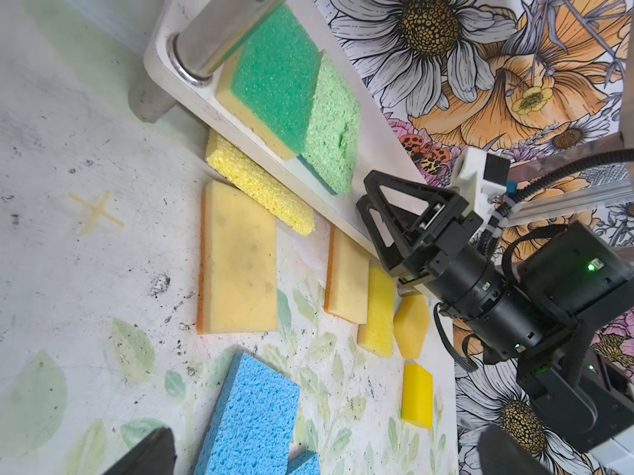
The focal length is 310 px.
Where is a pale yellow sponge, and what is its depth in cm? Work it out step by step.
Position in the image: (226, 157)
Endpoints: (207, 144), (314, 228)
Apparent span = √((314 − 207)² + (228 − 144)²) = 136 px
Real span ≈ 12.0 cm
Distance from the camera = focal length × real span ÷ apparent span = 310 × 12.0 ÷ 136 = 27.4 cm
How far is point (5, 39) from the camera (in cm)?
17.9
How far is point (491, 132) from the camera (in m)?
0.678
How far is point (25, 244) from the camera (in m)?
0.173
